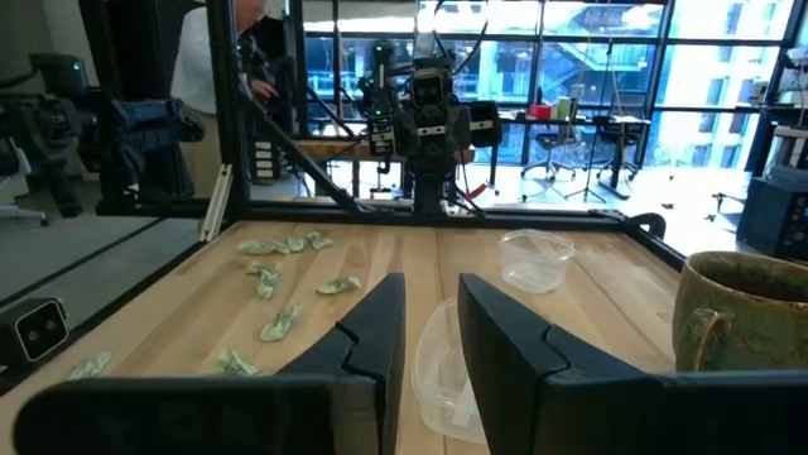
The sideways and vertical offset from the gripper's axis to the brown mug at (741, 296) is 0.235 metres right and 0.095 metres down.
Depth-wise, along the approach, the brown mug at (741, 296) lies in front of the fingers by 0.164 metres.
